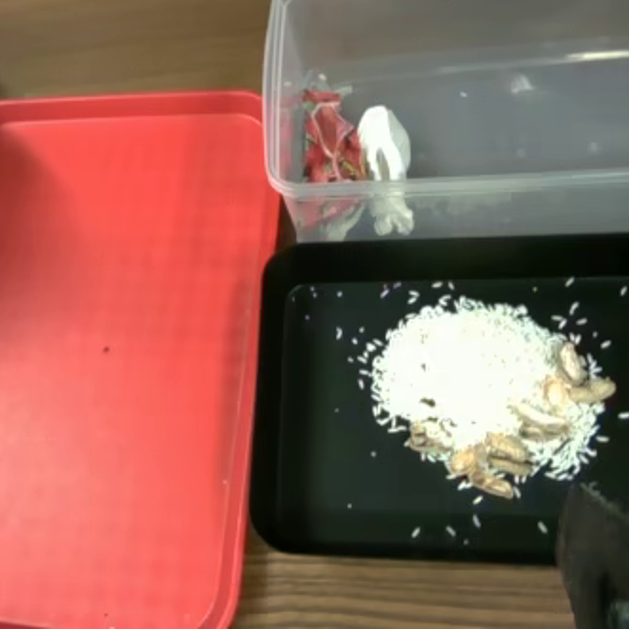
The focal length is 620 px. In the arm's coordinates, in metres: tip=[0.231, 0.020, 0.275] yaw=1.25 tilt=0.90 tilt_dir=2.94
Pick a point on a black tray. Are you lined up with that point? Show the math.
Black tray: at (346, 489)
Where the gripper would land, going straight down: (335, 569)
Error right in the image ≈ 0.009 m
Error up in the image ≈ 0.044 m
Image right, in the arm's axes = (cos(yaw), sin(yaw)) = (cos(1.25), sin(1.25)) = (0.315, 0.949)
Image up, in the arm's axes = (-sin(yaw), cos(yaw)) = (-0.949, 0.315)
Move = error right · image right + error up · image up = 0.009 · (0.315, 0.949) + 0.044 · (-0.949, 0.315) = (-0.039, 0.022) m
Target = tip + move = (0.231, 0.020) + (-0.039, 0.022) = (0.192, 0.042) m
Length of the move = √((-0.039)² + 0.022²) = 0.045 m
Lined up (within 0.02 m)? 0.045 ≥ 0.02, so no
